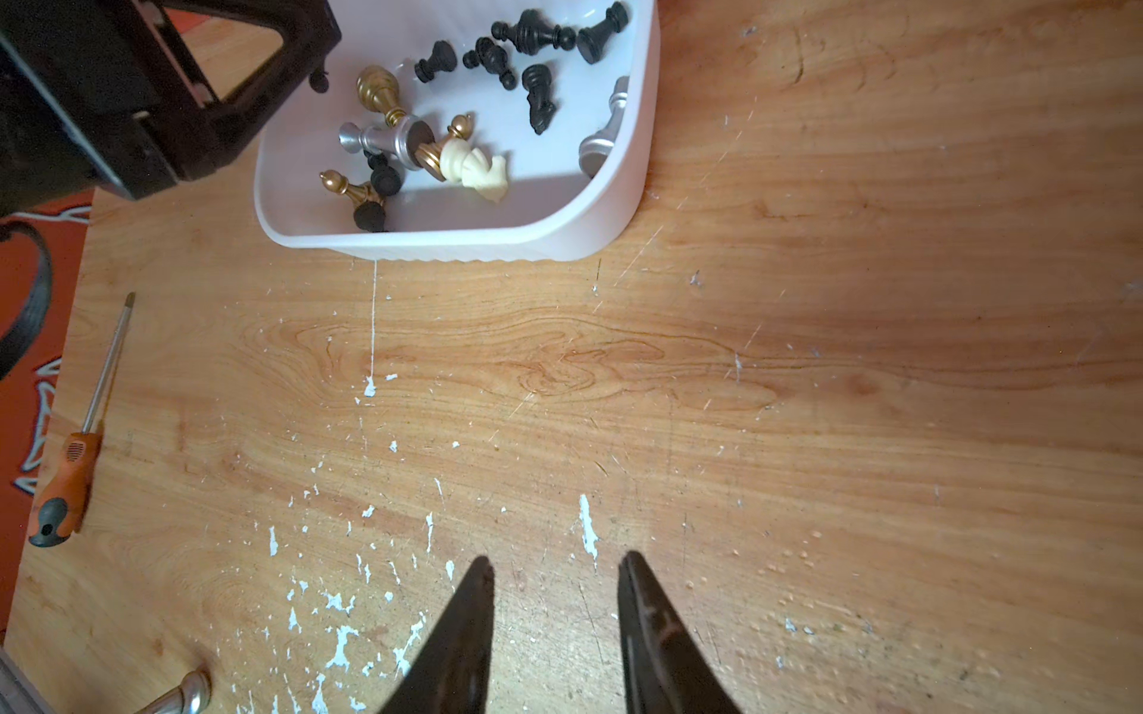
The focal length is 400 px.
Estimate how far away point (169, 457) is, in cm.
37.9
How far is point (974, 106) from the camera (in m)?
0.160
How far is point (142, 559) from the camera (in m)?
0.376
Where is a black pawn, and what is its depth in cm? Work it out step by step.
Position in the image: (442, 60)
Edge pixels: (414, 70), (454, 51)
Span in pixels = sqrt((454 - 414)^2 + (70 - 51)^2) = 44 px
Real span ≈ 3.2 cm
Depth = focal length * real span / span in pixels = 400 * 3.2 / 44 = 29.1 cm
